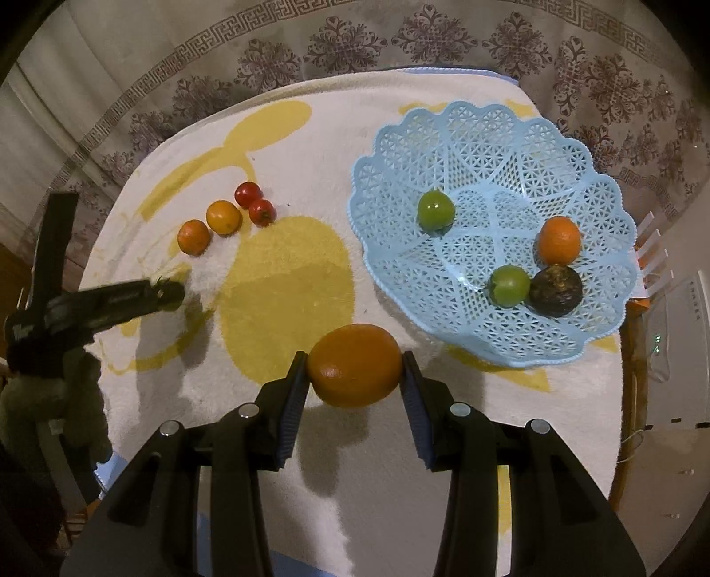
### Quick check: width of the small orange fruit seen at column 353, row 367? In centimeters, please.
Looks like 3.8 centimeters.

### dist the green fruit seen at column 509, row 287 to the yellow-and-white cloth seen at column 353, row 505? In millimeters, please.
About 181 millimeters apart.

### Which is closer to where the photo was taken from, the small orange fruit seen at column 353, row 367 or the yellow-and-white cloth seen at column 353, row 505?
The small orange fruit is the nearer one.

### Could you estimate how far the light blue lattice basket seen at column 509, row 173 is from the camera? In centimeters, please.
19.9 centimeters or so.

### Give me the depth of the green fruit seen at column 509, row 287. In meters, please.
It's 0.154 meters away.

